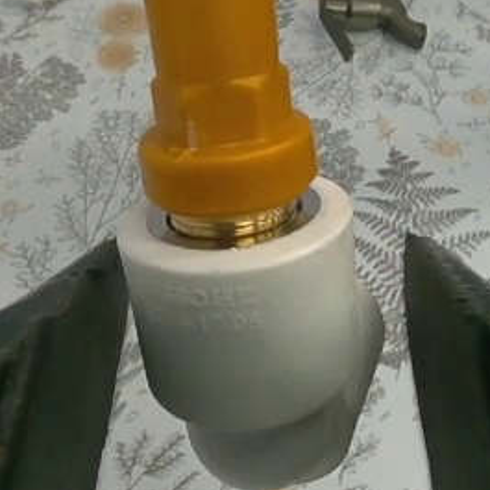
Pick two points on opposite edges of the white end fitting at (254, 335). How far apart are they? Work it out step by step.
Actual size: about 4.2 cm
Endpoints: (145, 360), (378, 308)
Apparent size = sqrt((378 - 145)^2 + (360 - 308)^2) = 239 px
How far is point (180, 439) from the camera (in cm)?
36.0
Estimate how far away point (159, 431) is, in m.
0.361
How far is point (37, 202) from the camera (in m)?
0.445
